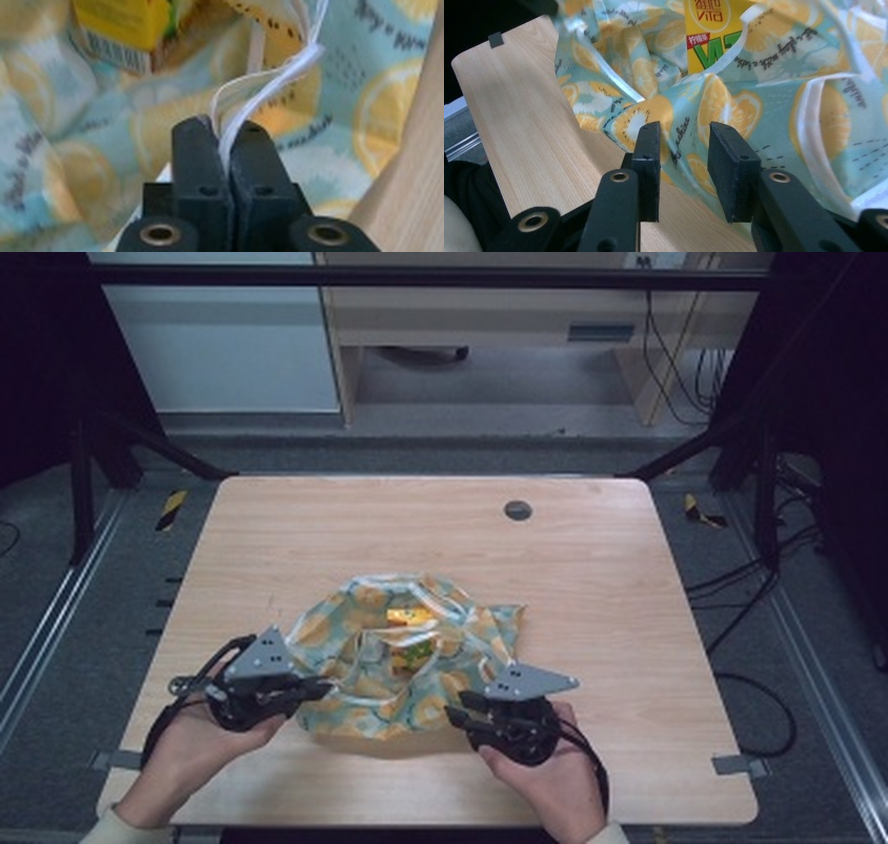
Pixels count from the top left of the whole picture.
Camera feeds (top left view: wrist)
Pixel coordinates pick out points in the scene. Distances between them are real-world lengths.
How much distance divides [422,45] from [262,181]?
12.1cm

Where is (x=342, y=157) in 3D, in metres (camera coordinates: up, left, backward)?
(-0.012, -0.044, -0.186)

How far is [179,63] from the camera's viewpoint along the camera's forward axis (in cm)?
23.2

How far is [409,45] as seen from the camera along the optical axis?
0.18m

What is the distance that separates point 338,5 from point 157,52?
0.265 feet

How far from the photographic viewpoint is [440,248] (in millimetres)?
213

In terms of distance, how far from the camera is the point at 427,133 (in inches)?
9.47

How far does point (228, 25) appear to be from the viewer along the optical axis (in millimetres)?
233

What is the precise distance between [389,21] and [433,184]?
0.09m

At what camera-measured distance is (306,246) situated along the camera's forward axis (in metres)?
0.07

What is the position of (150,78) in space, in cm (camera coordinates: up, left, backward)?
(2.2, 3.4, -22.9)

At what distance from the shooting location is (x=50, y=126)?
0.21 m

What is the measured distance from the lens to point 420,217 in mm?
219

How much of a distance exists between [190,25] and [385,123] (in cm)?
10.1

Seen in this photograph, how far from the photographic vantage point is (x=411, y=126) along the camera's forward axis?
0.24 metres

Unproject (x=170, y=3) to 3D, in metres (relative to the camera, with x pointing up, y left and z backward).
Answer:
(0.053, 0.023, -0.209)

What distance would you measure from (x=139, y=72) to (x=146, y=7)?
0.04 m
